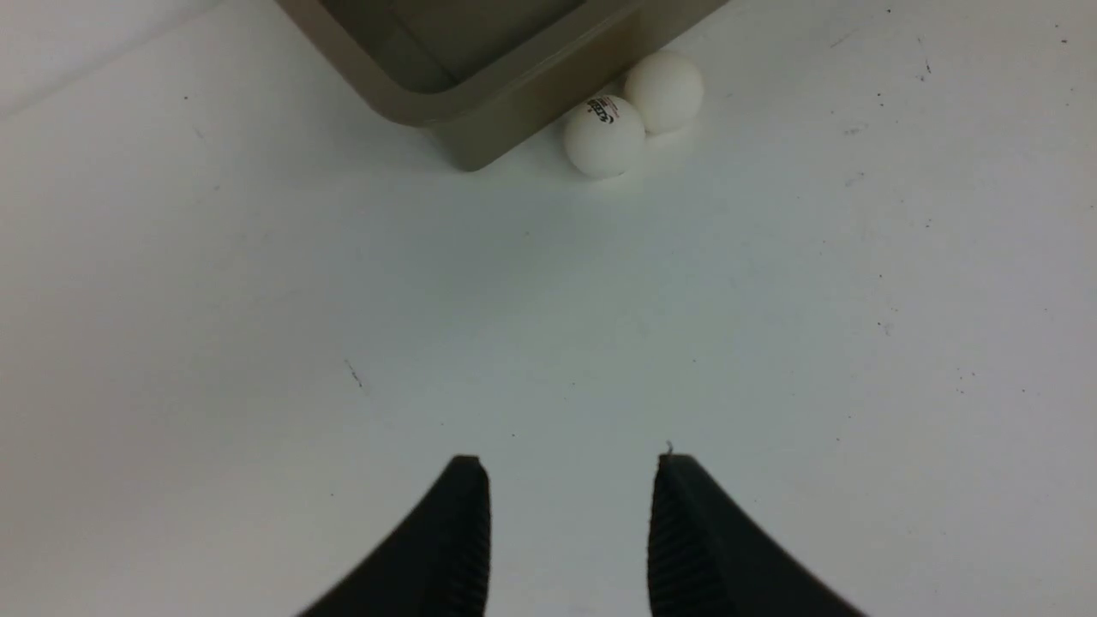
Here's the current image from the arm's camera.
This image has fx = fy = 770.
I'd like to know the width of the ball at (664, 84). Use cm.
Approximately 3.7 centimeters.
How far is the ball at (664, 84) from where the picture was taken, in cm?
Approximately 38.3 centimeters.
